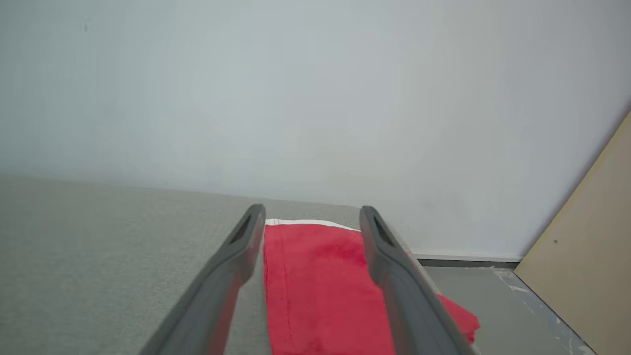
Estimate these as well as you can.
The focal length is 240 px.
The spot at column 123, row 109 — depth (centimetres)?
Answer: 51.5
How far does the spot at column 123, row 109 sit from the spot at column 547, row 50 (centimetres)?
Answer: 99.7
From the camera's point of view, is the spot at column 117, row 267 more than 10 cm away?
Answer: Yes.
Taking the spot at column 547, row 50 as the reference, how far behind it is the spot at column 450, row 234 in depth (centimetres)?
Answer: 25.8
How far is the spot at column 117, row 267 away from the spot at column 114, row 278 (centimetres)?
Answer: 1.5
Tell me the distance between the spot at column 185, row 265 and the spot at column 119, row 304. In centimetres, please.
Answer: 7.1
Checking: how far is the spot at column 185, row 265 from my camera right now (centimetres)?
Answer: 28.9
